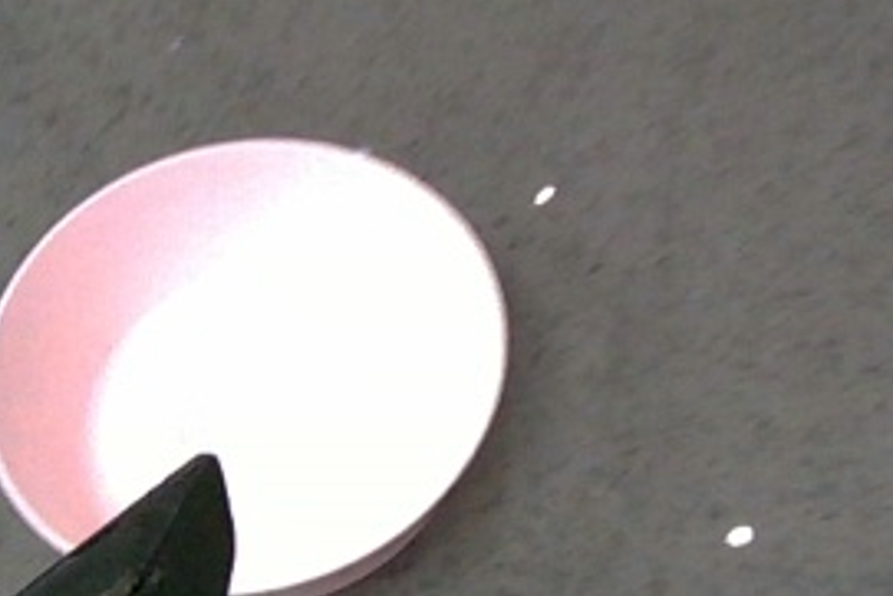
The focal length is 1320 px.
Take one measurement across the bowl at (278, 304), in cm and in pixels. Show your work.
Physical size ≈ 12.0 cm
Edge pixels: (9, 291), (483, 431)
Size in pixels = √((483 - 9)² + (431 - 291)²) = 494 px
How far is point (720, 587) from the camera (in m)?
0.330
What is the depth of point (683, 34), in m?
0.443
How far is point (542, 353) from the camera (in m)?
0.365
